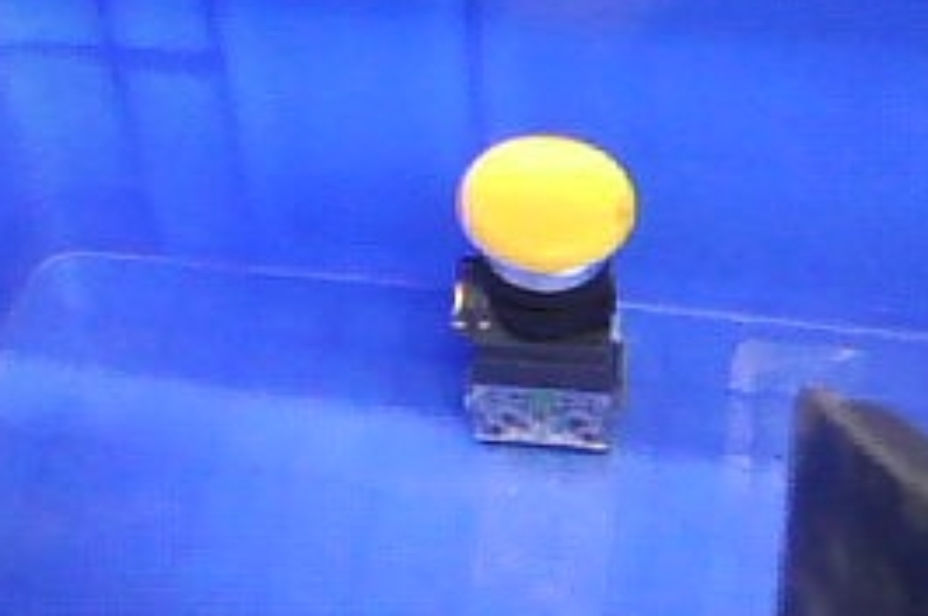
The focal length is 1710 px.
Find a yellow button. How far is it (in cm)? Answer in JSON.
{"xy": [551, 204], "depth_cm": 36.3}
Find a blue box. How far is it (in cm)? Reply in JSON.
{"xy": [12, 173], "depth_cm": 44.0}
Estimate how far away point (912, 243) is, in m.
0.393
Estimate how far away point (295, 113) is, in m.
0.413
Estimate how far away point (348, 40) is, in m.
0.394
